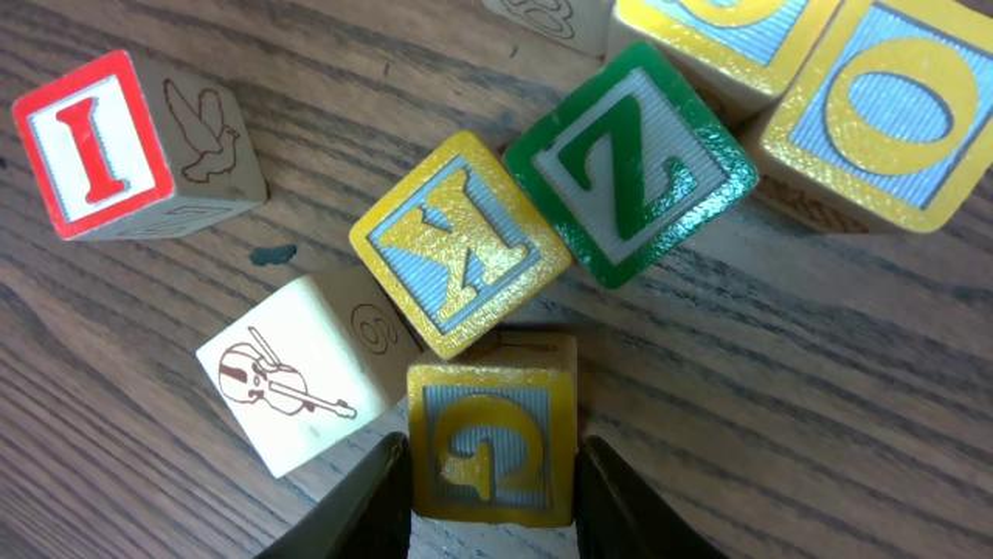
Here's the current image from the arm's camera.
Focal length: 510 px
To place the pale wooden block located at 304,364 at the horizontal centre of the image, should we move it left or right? right
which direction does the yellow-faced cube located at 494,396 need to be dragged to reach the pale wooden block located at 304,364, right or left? left
